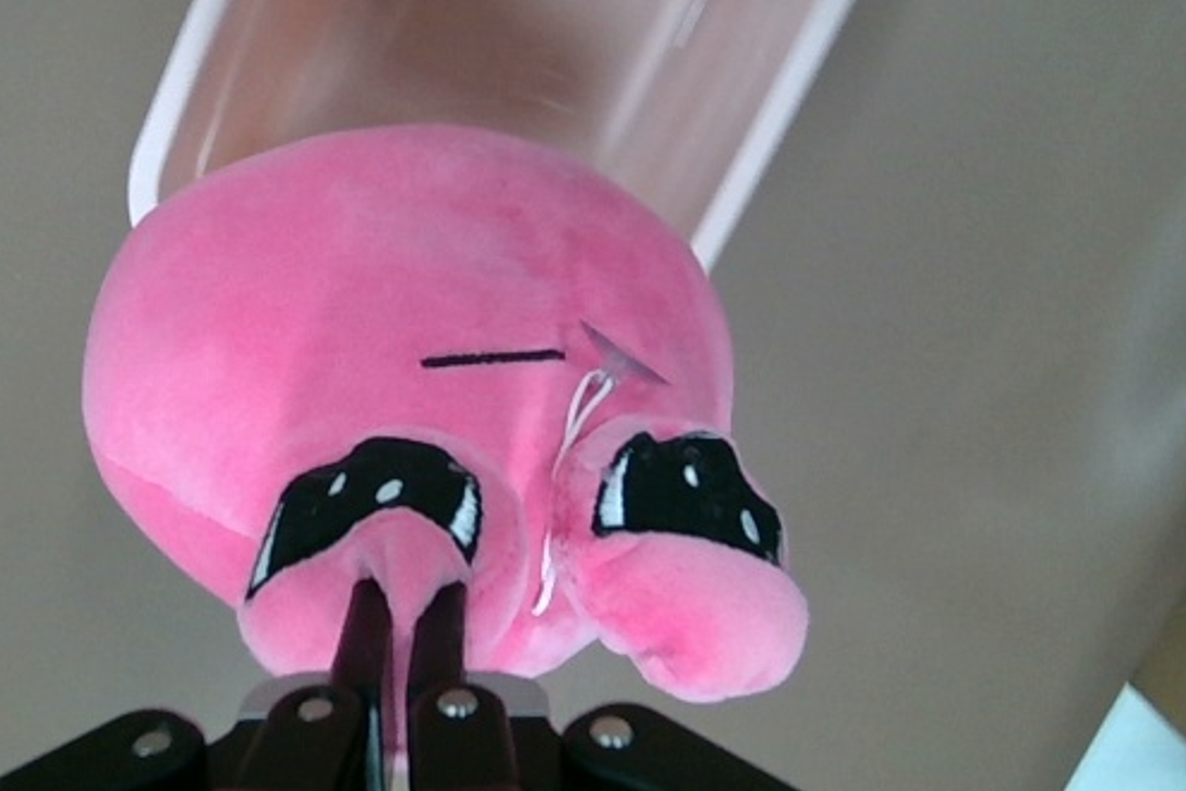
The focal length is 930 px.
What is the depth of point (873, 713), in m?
0.58
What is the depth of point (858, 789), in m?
0.59
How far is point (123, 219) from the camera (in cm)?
52.5
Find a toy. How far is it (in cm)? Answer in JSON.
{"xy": [420, 360], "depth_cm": 20.0}
